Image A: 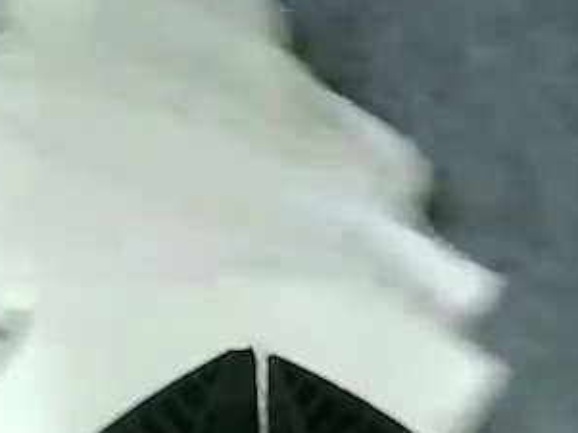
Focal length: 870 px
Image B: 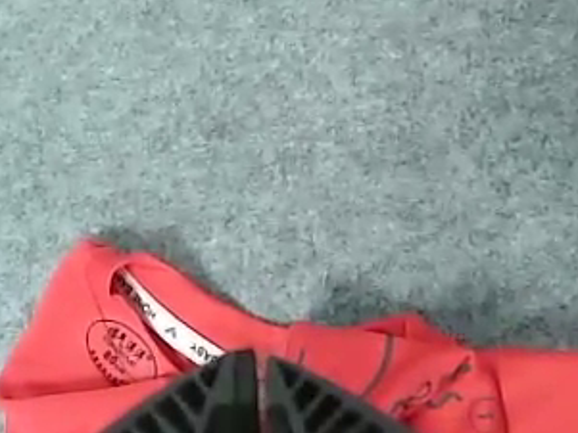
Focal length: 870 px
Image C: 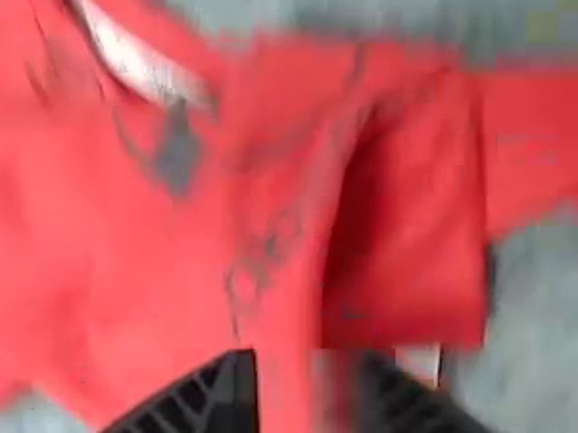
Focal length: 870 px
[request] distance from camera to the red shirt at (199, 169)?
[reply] About 24.5 cm.
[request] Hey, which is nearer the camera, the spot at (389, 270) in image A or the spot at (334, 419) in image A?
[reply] The spot at (334, 419) in image A.
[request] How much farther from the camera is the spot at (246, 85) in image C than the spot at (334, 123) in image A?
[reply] 5.3 cm.
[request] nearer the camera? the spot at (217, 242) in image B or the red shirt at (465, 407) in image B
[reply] The red shirt at (465, 407) in image B.
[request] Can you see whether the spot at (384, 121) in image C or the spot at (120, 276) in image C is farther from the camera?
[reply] The spot at (120, 276) in image C.
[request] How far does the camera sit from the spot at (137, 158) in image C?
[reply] About 27.9 cm.
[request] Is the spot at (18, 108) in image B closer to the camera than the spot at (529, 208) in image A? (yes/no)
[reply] No.
